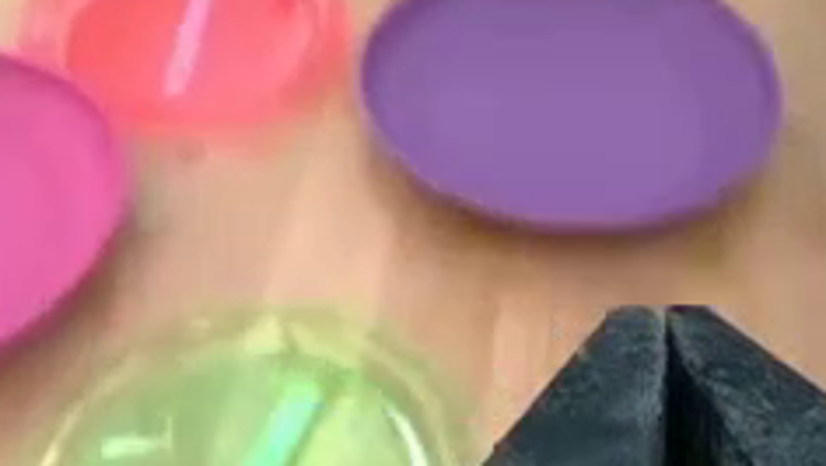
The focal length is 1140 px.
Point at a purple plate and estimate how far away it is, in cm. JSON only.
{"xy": [568, 82], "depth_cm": 55.7}
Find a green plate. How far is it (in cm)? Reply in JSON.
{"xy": [257, 453], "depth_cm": 39.8}
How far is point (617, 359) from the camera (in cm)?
8.9
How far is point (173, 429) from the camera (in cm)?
40.3
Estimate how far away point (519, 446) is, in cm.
7.4
